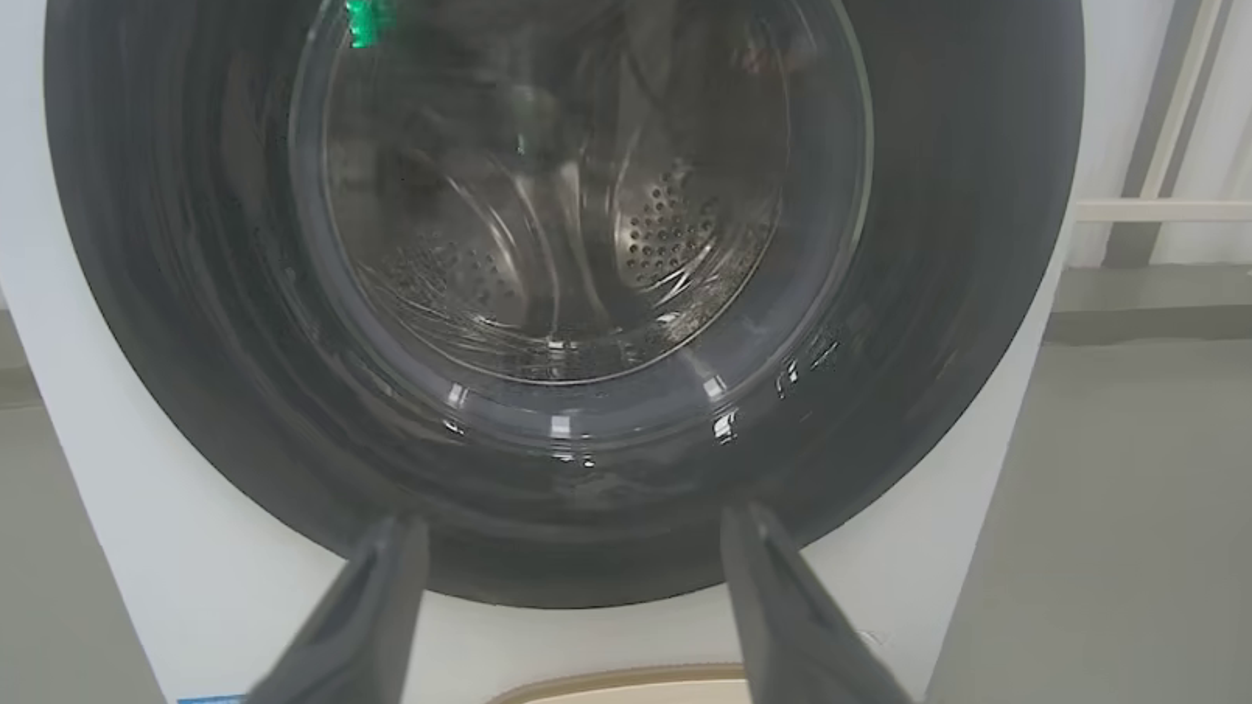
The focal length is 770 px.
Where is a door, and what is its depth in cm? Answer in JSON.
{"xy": [565, 532], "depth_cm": 46.2}
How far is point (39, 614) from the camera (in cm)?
78.3
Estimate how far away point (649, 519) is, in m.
0.47
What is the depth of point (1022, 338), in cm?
48.8
